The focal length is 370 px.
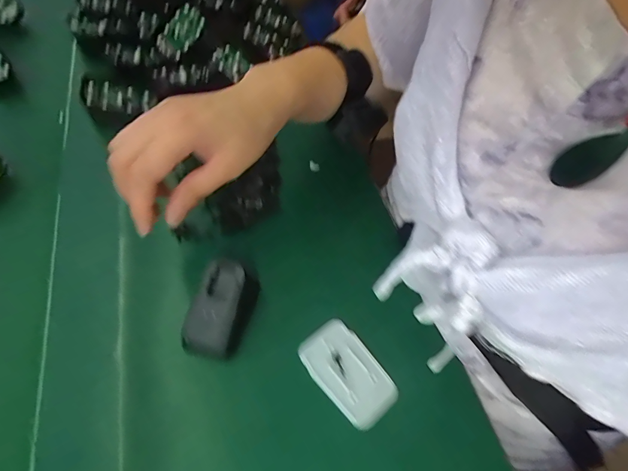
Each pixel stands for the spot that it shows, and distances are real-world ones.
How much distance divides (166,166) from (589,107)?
0.227m

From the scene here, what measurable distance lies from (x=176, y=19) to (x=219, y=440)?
1.432 feet

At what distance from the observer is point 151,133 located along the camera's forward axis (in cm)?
23.8

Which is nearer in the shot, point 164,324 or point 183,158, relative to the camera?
point 183,158

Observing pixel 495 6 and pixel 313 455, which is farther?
pixel 313 455

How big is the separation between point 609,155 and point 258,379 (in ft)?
0.978

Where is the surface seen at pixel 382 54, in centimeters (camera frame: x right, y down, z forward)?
(6.2, -16.3, 32.8)

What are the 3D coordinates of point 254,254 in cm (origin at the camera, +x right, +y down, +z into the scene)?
(-5.7, 1.8, 35.8)

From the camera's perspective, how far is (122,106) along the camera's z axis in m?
0.372

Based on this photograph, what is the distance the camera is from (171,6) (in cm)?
46.9

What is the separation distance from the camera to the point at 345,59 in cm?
31.9

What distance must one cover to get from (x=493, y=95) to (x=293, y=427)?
29.4 centimetres

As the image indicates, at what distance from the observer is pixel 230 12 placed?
0.470m

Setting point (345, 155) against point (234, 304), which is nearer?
point (234, 304)

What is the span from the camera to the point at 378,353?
361mm

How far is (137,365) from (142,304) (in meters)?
0.047

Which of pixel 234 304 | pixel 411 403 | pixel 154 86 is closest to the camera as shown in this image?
pixel 234 304

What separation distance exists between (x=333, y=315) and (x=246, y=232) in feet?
0.395

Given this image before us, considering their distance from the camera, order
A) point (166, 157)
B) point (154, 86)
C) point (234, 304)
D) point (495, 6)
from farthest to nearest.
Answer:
point (154, 86)
point (234, 304)
point (166, 157)
point (495, 6)

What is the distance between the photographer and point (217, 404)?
310mm

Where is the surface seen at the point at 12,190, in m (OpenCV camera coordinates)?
(-0.286, -0.043, 0.355)

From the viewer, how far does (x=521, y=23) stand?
16.5cm

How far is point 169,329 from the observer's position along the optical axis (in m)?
0.308
